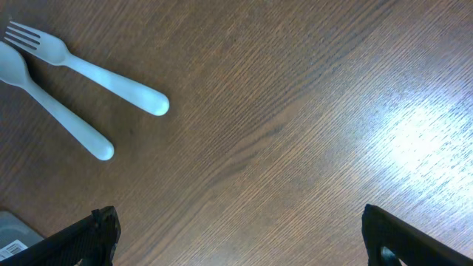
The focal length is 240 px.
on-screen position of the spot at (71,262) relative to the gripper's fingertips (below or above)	Below.
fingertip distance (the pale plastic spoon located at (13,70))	26.7 centimeters.
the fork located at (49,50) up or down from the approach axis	Up.
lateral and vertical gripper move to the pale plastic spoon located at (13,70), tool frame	21.3 centimeters left / 3.0 centimeters up.
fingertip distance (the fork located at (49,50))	24.3 centimeters.
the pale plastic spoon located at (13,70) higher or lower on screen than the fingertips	Higher.
